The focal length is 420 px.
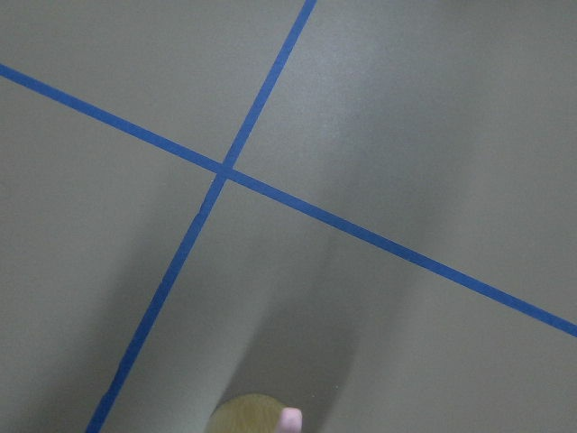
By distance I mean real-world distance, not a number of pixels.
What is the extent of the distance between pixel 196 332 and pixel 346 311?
12.9cm

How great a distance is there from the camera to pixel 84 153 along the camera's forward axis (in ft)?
1.198

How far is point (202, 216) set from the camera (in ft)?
1.197

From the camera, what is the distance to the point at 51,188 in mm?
357

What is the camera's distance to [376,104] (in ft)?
1.318

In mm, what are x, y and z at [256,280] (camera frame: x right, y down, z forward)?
(-28, 56, 359)

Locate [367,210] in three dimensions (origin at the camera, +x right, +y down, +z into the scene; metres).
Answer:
(0.071, -0.004, 0.380)

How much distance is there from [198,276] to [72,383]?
12.7 cm

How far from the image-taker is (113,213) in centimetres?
35.8

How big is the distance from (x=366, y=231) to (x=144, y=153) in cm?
21.0

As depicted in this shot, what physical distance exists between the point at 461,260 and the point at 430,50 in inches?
8.28

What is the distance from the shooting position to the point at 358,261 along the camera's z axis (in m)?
0.371

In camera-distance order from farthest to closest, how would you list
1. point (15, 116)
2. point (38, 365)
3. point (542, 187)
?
point (542, 187)
point (15, 116)
point (38, 365)

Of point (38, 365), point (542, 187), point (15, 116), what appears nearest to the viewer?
point (38, 365)

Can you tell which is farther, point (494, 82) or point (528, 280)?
point (494, 82)

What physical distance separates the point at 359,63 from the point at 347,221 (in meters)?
0.158

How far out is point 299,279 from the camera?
1.189 feet

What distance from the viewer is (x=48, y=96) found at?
14.64 inches

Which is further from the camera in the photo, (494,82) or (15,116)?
(494,82)

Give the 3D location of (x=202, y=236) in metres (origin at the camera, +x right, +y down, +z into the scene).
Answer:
(-0.076, 0.019, 0.361)

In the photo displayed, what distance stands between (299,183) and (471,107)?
7.48 inches

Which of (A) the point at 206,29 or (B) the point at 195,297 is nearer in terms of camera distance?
(B) the point at 195,297

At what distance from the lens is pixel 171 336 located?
13.51 inches
